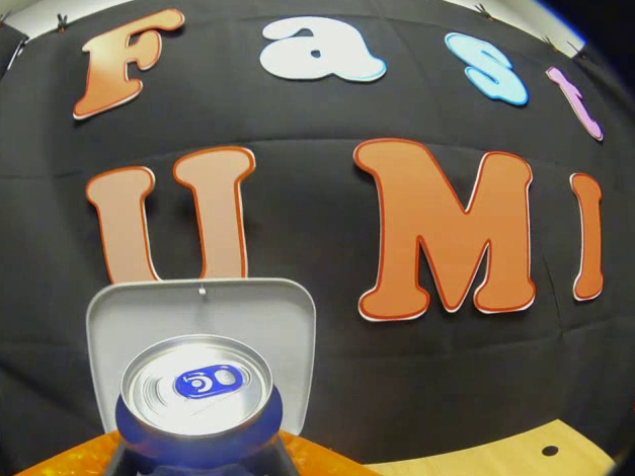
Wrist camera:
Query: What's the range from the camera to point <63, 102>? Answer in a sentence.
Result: Point <63, 102> lies at roughly 51.7 cm from the camera.
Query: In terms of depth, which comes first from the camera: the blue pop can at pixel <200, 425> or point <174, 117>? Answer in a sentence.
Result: Of the blue pop can at pixel <200, 425> and point <174, 117>, the lower depth value goes to the blue pop can at pixel <200, 425>.
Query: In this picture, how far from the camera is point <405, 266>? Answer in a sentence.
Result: The camera is separated from point <405, 266> by 53.2 cm.
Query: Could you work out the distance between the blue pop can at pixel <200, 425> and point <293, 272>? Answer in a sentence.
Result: In the real scene, the blue pop can at pixel <200, 425> and point <293, 272> are separated by 43.5 cm, point to point.
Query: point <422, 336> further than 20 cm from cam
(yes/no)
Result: Yes.
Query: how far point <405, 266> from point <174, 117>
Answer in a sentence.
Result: The estimated distance from point <174, 117> to point <405, 266> is 50.8 cm.
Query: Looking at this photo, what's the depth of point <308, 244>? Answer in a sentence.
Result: The photo places point <308, 244> at a depth of 52.0 cm.
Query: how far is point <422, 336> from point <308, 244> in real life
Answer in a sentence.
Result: Taking depth into account, point <308, 244> and point <422, 336> are 28.1 cm apart.
